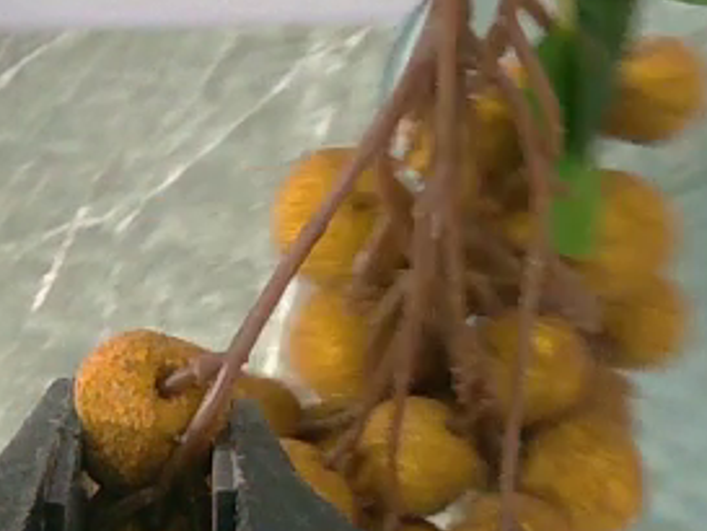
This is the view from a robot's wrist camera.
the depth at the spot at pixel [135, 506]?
About 0.135 m.
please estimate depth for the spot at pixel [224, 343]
About 0.574 m.
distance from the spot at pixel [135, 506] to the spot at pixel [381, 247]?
About 0.067 m.
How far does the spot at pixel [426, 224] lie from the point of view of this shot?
About 0.175 m.
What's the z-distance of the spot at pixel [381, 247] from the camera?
About 0.181 m.
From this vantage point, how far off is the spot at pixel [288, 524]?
About 0.093 m.
